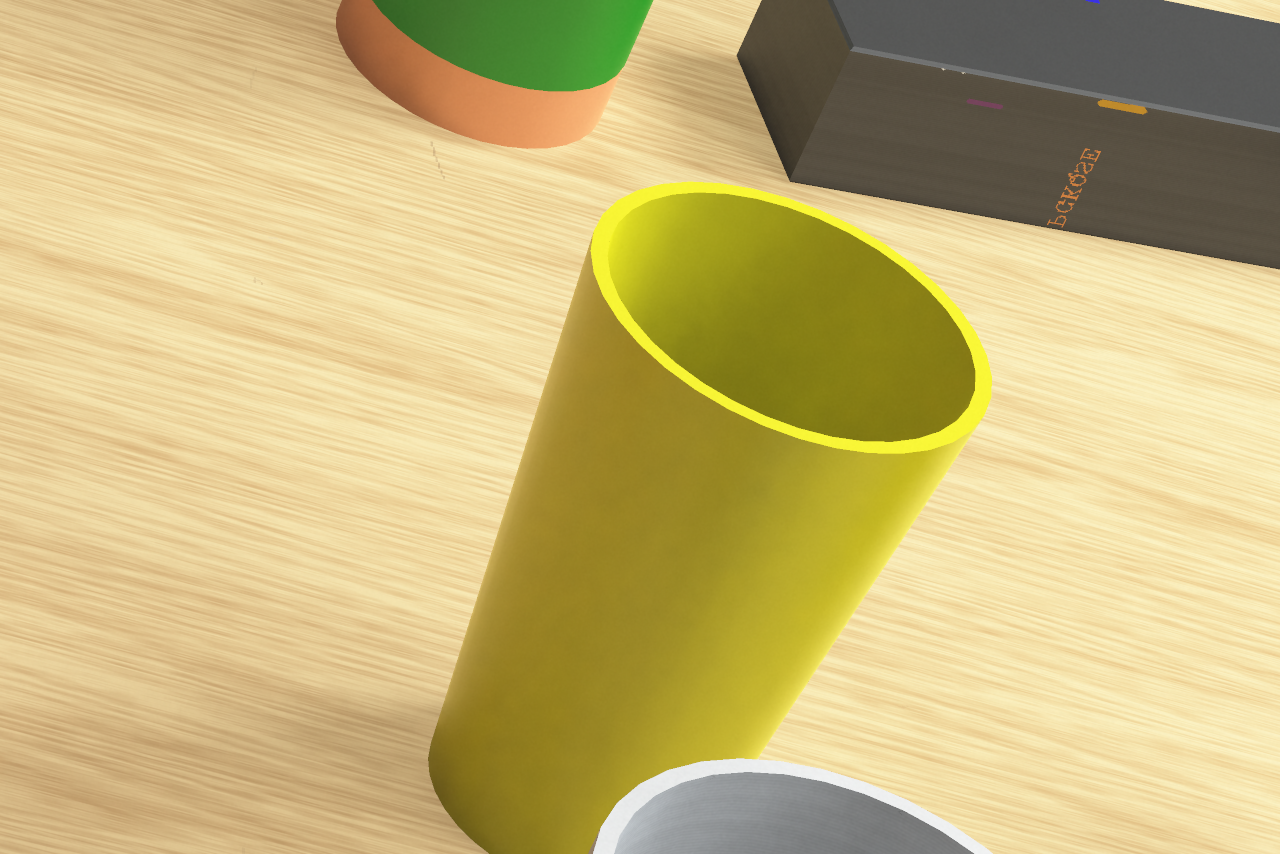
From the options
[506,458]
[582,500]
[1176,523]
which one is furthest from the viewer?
[1176,523]

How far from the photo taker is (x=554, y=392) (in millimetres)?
919

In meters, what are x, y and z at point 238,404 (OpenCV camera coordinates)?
(-0.076, -0.004, 1.035)

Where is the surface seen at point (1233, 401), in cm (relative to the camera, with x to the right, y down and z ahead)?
(12.7, -0.5, 117.2)

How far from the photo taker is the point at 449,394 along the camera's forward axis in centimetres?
106.4

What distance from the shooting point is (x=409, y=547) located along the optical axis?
1.019 meters

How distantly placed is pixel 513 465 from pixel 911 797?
10.4 cm

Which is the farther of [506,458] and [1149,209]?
[1149,209]

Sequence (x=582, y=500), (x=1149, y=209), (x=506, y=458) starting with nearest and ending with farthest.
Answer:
(x=582, y=500), (x=506, y=458), (x=1149, y=209)

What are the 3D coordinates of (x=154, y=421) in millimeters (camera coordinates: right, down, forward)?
(-90, -1, 1021)

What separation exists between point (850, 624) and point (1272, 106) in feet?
0.695

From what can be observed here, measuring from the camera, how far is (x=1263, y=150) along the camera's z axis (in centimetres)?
120.1

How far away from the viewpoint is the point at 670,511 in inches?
35.50

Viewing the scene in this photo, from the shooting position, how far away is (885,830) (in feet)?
2.765

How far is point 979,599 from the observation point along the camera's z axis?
3.529 feet

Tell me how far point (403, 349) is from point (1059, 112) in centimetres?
18.3

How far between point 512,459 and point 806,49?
0.531ft

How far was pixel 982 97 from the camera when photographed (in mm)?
1173

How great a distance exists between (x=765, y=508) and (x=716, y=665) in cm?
3.6

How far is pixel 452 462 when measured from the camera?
3.433ft

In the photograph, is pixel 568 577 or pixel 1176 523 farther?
pixel 1176 523

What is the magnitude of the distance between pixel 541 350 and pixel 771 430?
0.677ft

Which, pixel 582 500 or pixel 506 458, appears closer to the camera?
pixel 582 500
